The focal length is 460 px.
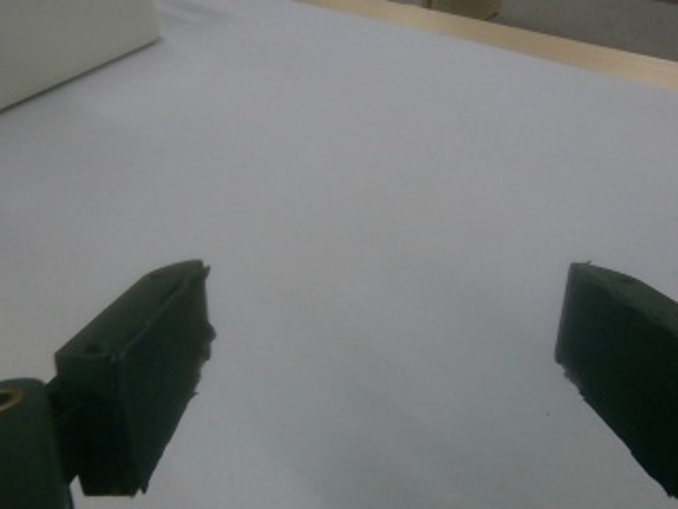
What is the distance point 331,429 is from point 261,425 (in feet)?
0.09

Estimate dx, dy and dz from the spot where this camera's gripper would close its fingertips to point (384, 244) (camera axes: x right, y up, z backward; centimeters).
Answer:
(1.4, 1.1, -12.7)

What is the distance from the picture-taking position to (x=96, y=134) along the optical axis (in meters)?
0.33

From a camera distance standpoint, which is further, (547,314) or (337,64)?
(337,64)

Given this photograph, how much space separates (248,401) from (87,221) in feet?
0.51

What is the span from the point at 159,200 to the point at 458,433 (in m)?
0.21

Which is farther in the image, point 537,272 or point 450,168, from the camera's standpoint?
point 450,168

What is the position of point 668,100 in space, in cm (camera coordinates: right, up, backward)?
(22.7, 10.6, -31.4)

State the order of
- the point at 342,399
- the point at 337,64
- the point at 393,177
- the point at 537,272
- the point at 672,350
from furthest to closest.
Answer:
1. the point at 337,64
2. the point at 393,177
3. the point at 537,272
4. the point at 342,399
5. the point at 672,350

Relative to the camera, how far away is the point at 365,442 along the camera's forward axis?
0.569 feet

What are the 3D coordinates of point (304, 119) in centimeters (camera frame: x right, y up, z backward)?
(-2.4, 9.4, -32.3)

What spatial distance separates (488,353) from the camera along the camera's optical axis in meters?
0.20

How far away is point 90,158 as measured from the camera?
1.003 ft

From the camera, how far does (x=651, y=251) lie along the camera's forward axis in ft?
0.74

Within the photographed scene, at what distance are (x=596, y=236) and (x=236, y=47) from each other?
33.2cm

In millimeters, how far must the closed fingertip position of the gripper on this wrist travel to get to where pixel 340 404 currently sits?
89

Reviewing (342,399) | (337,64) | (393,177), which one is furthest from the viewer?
(337,64)

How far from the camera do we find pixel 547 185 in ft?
0.86

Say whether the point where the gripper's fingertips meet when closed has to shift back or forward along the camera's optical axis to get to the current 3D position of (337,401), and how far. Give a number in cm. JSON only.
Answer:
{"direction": "forward", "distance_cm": 7.2}

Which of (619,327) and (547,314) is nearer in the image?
(619,327)

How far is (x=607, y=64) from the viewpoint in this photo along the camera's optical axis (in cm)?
36.5

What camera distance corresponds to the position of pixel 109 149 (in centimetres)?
31.2

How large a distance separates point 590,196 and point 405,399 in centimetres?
16.2

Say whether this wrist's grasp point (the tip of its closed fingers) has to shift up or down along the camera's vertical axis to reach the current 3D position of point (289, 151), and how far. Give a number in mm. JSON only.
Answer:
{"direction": "up", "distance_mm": 73}

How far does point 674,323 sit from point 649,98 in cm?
31.9

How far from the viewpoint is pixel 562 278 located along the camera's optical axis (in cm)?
21.8

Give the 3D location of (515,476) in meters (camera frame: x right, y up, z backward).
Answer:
(0.063, -0.079, -0.162)
